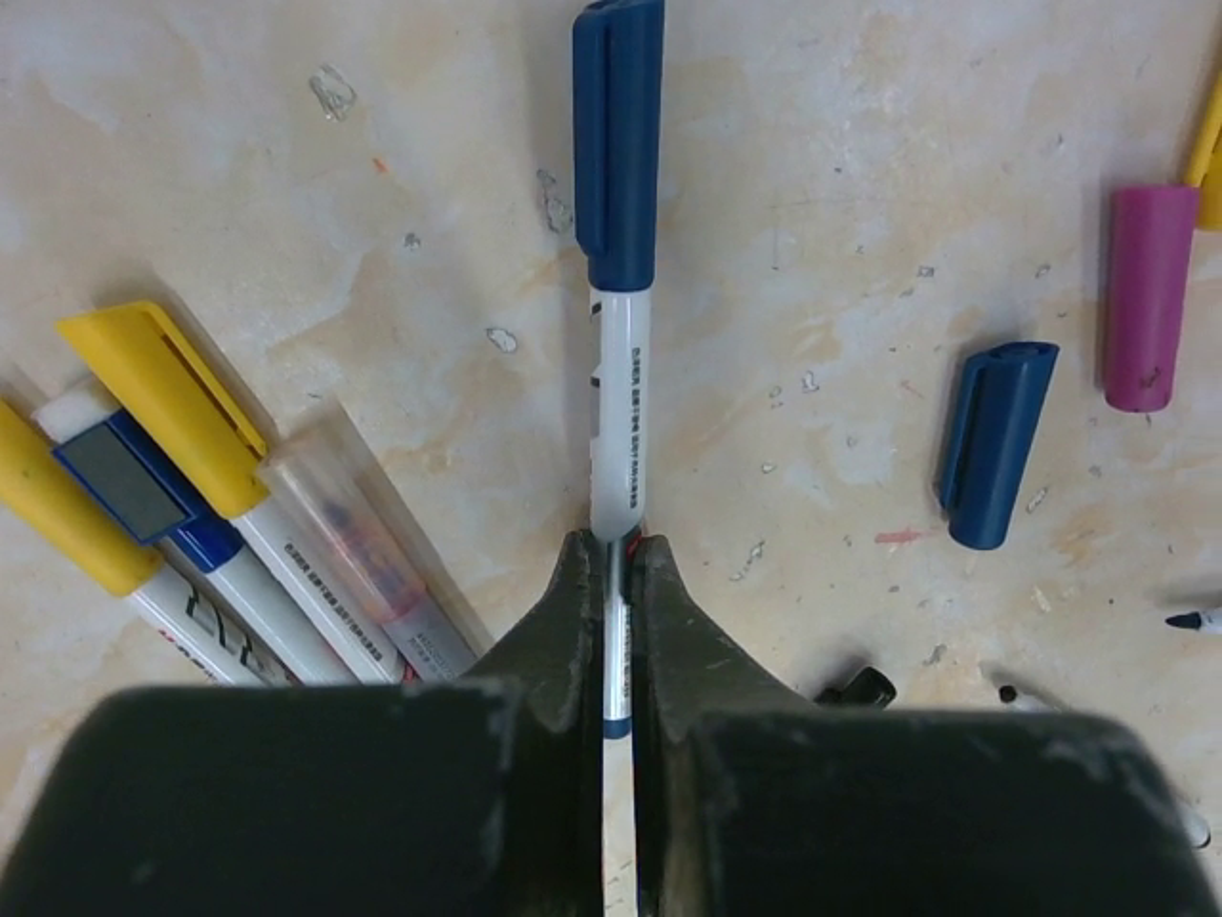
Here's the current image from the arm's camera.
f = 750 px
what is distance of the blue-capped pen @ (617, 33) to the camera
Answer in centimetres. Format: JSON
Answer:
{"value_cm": 9.9}
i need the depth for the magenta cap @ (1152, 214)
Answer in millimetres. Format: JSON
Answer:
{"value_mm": 123}
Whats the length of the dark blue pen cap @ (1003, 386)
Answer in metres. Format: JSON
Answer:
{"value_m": 0.041}
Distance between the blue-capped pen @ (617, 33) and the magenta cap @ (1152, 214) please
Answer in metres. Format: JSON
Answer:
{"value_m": 0.094}
